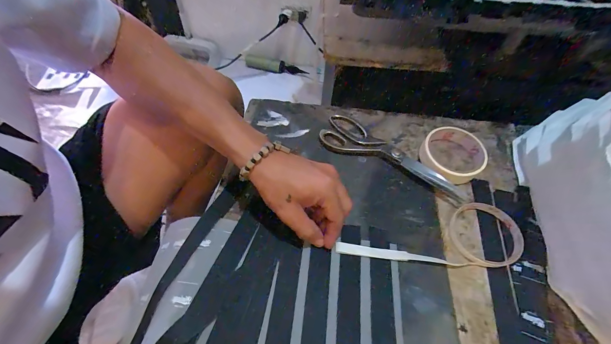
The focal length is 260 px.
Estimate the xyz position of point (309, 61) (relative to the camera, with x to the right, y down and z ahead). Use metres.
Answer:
(0.017, -0.455, 1.080)

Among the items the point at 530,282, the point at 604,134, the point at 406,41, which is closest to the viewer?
the point at 604,134

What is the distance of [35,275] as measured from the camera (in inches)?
9.53

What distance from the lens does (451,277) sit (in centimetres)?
31.8

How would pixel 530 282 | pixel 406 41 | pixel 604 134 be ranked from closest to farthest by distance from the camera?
pixel 604 134 < pixel 530 282 < pixel 406 41

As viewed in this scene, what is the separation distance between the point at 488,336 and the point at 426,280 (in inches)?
3.12

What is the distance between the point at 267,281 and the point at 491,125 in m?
0.445

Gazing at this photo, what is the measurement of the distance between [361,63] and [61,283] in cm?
53.0

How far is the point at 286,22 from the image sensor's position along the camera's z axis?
3.298 feet

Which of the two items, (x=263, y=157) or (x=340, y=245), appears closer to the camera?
(x=263, y=157)

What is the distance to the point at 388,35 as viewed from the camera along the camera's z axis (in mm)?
447

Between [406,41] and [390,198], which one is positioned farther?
[406,41]

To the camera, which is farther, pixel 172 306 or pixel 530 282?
pixel 530 282

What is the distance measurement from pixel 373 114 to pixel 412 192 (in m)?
0.156

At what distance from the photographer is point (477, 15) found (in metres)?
0.363

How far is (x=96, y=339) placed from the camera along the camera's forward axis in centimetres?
49.8

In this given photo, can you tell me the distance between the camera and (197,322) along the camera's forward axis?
10.56 inches

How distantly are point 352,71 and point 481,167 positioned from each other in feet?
0.931

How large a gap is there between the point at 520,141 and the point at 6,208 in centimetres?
62.6

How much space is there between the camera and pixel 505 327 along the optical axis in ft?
0.957

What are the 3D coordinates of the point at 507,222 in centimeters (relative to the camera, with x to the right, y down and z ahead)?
(26.9, 6.8, 35.1)

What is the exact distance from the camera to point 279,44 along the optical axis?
3.698 ft

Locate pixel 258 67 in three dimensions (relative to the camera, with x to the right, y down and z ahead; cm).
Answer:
(-20.5, -45.2, 114.0)
